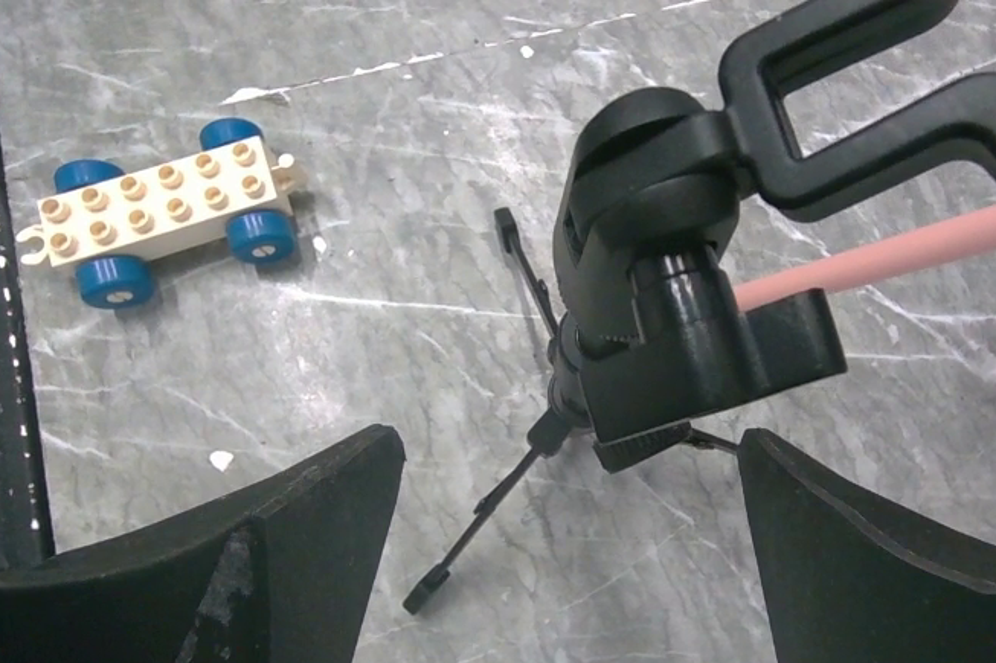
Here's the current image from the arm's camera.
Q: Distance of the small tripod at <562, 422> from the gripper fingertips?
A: roughly 6.7 centimeters
